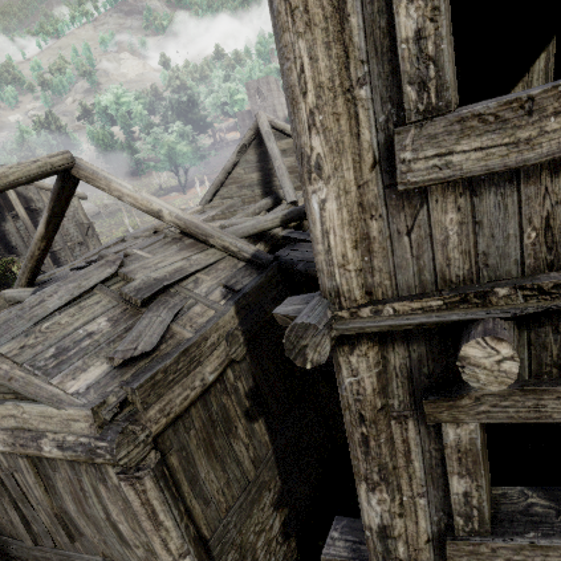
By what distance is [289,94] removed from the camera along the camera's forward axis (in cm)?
243

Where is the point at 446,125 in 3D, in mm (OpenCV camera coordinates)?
(838, -778, 2065)

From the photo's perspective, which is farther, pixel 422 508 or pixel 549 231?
pixel 422 508

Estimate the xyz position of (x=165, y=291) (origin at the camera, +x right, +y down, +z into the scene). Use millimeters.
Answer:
(-2027, 204, 8013)

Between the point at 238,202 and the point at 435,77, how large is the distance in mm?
17832

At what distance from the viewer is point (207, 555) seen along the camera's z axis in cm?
639

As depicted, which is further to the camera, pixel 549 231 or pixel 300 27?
pixel 300 27

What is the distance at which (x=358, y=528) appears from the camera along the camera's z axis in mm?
4254

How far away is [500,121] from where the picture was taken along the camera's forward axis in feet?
6.42

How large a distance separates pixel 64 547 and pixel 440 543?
22.7ft

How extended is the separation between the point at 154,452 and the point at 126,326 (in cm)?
207

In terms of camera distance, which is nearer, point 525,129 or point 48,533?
point 525,129

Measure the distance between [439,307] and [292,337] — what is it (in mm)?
898

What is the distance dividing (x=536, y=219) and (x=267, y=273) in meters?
7.06

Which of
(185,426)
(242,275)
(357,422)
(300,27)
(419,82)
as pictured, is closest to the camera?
(419,82)

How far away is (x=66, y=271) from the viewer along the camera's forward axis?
14.8 meters

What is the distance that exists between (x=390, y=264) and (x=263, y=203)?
14786 mm

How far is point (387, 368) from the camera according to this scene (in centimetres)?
278

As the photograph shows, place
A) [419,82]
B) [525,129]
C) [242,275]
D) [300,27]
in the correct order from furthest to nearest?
1. [242,275]
2. [300,27]
3. [419,82]
4. [525,129]

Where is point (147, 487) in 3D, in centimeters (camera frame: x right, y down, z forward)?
(-169, 271, 573)

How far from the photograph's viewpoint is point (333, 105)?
2.33 meters

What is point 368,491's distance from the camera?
3.10 m

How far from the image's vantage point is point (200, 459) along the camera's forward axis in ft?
22.5
